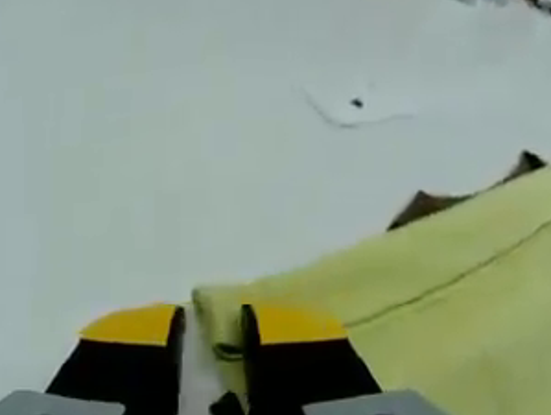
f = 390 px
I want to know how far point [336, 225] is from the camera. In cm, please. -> 17.3 cm.
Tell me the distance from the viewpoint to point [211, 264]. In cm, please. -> 14.8 cm.
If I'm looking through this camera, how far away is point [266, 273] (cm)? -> 14.9 cm.
